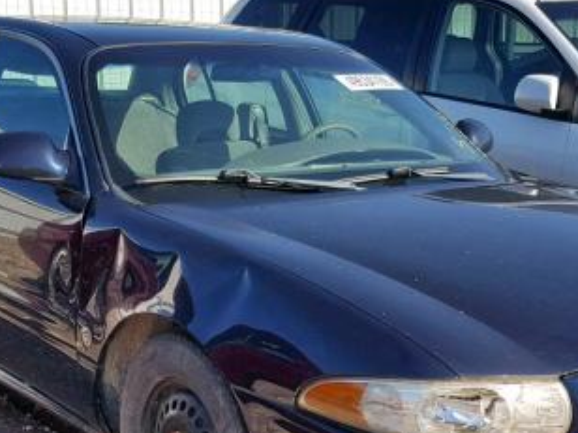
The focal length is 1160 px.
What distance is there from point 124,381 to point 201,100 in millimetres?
1125

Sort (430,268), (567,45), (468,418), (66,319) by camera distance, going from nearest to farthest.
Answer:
(468,418) → (430,268) → (66,319) → (567,45)

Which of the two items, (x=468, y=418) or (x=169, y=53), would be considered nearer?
(x=468, y=418)

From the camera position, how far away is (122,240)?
11.6 feet

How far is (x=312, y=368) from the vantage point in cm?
282

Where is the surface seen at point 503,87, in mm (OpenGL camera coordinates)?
(1140, 685, -6187)

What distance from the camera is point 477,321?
9.46 feet

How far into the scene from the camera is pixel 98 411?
3.70 metres

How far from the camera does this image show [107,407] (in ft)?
12.1

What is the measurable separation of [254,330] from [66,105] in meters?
1.38

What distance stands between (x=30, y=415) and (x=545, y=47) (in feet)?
10.4

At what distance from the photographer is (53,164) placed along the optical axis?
3.75 meters

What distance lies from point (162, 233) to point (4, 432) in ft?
5.24

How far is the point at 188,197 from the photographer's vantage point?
367 centimetres

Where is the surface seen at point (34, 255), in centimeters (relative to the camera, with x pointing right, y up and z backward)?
(-85, -13, -392)

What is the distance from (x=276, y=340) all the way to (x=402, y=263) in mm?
462

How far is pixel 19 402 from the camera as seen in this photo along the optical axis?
4924mm

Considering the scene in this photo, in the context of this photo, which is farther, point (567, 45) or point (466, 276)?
point (567, 45)

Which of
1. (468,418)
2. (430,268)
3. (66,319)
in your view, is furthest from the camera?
(66,319)

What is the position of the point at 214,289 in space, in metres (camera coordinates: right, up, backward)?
(-0.20, -0.20, -3.17)

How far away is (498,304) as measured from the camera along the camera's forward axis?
2.97 m

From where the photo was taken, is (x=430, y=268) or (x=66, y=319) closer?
(x=430, y=268)

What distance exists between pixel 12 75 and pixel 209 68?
767 millimetres
